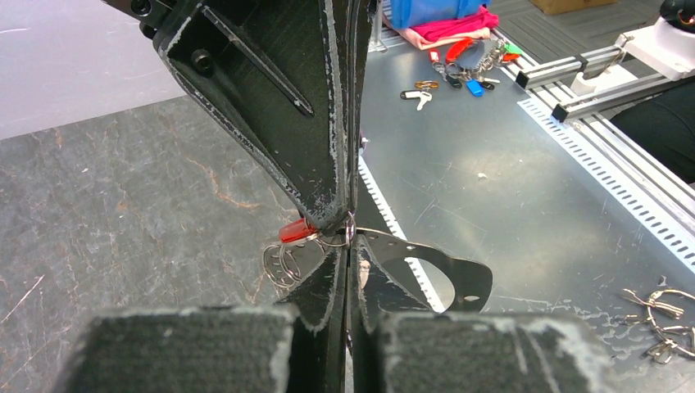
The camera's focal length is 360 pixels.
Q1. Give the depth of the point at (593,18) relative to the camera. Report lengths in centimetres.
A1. About 242.9 cm

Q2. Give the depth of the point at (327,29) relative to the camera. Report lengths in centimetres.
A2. About 10.5 cm

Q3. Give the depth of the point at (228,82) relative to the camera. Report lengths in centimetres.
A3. About 12.5 cm

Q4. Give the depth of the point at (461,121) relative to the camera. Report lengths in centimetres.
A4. About 66.5 cm

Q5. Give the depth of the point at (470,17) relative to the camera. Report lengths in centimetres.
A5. About 84.1 cm

